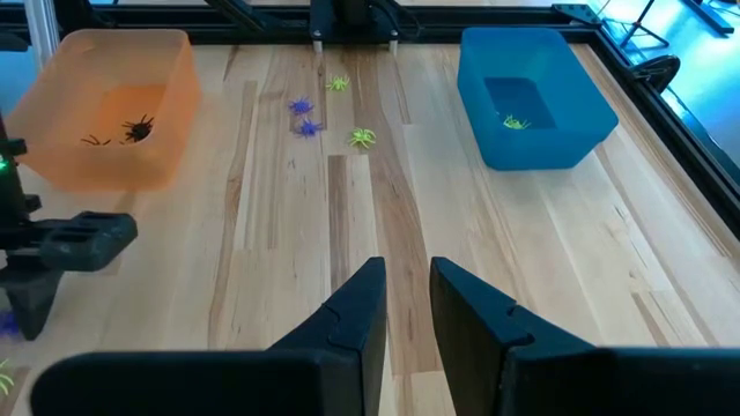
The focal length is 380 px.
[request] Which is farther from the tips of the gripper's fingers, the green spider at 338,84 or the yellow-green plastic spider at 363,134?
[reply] The green spider
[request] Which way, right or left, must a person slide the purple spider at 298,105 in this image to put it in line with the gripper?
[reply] Right
